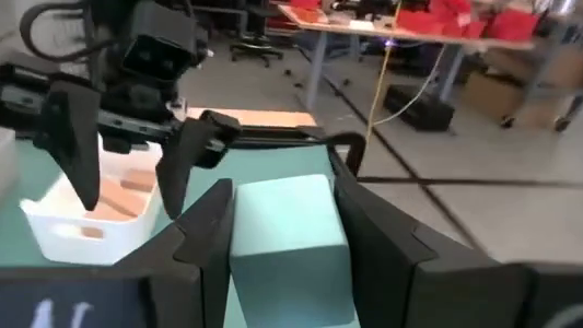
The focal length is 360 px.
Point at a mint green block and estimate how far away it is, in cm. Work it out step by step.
Pixel: (290, 250)
Edge pixels: (231, 260), (347, 247)
Apparent span = √((347 - 231)² + (260 - 247)²) = 117 px
Actual span ≈ 2.7 cm
Depth = focal length × actual span / apparent span = 360 × 2.7 / 117 = 8.3 cm
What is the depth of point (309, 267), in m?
0.082
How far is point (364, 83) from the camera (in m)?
3.400
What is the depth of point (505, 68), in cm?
286.9
